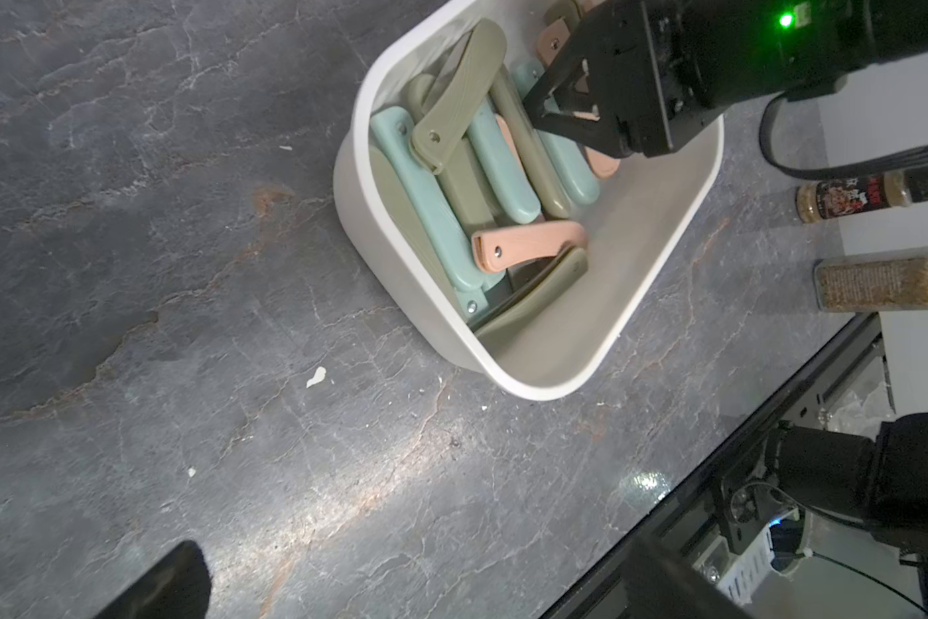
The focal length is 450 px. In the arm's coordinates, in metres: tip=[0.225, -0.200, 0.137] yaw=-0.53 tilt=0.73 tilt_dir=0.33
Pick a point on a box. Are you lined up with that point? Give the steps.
Box: pixel (536, 391)
Spot straight below the gripper: (275, 438)
Offset right in the image ≈ 0.097 m
Offset up in the image ≈ 0.021 m
Image right, in the arm's axes = (cos(yaw), sin(yaw)) = (cos(-0.53), sin(-0.53)) = (0.863, -0.506)
Image up, in the arm's axes = (-sin(yaw), cos(yaw)) = (0.506, 0.863)
Move = offset right · image right + offset up · image up = 0.097 · (0.863, -0.506) + 0.021 · (0.506, 0.863) = (0.094, -0.031) m
New position = tip + move = (0.225, -0.200) + (0.094, -0.031) = (0.319, -0.231) m
Distance to move = √(0.094² + (-0.031)²) = 0.099 m
Lined up (within 0.02 m)? 0.099 ≥ 0.02, so no
